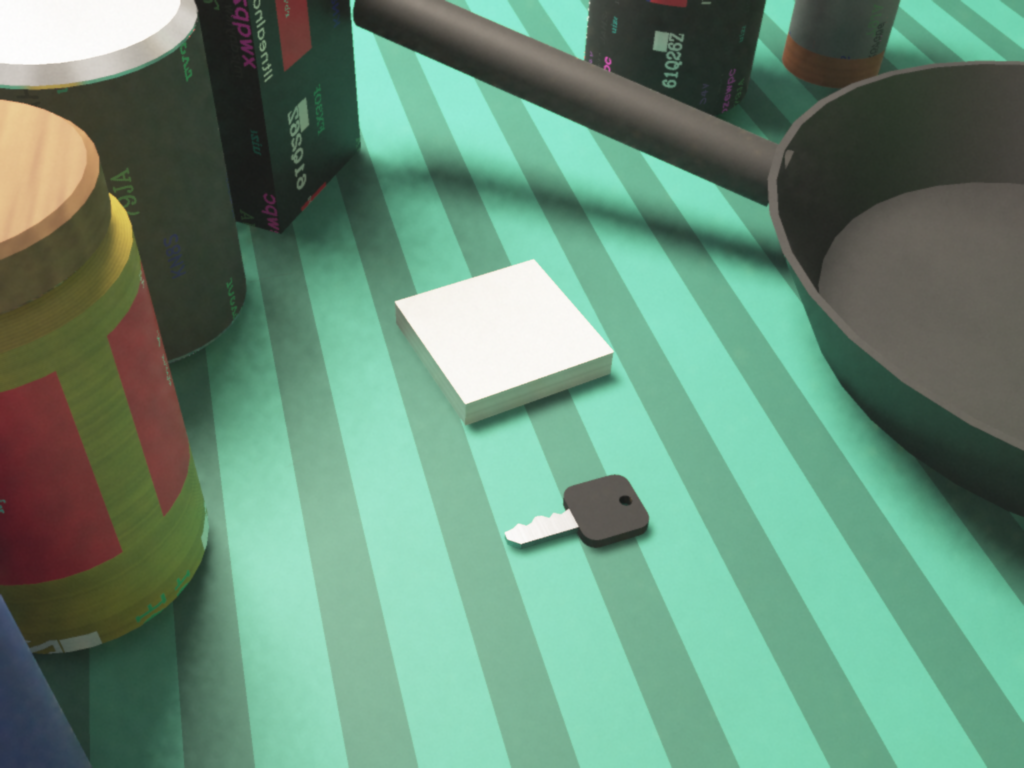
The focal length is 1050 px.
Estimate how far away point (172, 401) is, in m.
0.259
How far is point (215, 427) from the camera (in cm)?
33.3
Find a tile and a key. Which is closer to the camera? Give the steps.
Tile: at (502, 340), depth ≈ 35.2 cm
Key: at (589, 516), depth ≈ 30.8 cm
Compare the depths: 30.8 < 35.2
Answer: key
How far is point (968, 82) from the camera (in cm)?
43.0
